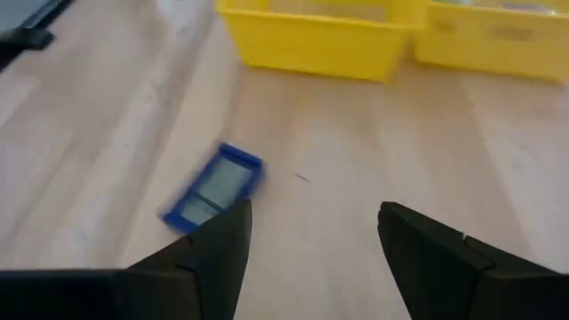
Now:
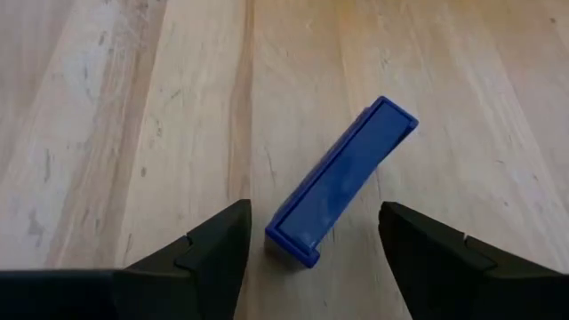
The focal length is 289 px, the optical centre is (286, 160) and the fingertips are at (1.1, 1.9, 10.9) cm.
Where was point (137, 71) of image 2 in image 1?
[157, 144]
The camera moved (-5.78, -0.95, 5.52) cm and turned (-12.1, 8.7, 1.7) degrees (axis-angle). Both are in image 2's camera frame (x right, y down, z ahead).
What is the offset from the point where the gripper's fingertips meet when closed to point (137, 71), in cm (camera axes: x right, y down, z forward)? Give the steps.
Match in image 1: (157, 144)
Lens distortion: small
Corrected for the turn = (157, 144) rotated by (12.1, -8.7, -1.7) degrees = (93, 82)
Parallax in x = 93 - 137 = -44 px
Pixels from centre = 93 - 286 = -193 px
Depth = (focal length * move right - pixels from centre * move ahead) / parallax = (289 * (-5.78) - (-193) * 5.52) / (-44) = (-1670.42 - (-1065.36)) / (-44) = -605.06 / (-44) = 13.8 cm
Right of the camera = (x - centre x) * depth / focal length = (137 - 286) * 13.8 / 289 = -7.1 cm
Down from the camera = (y - centre y) * depth / focal length = (71 - 160) * 13.8 / 289 = -4.2 cm
Offset = (right, down, depth) - fingertips = (-7.1, -4.2, 13.8) - (1.1, 1.9, 10.9) = (-8.2, -6.1, 2.9) cm
Between the fingers? no
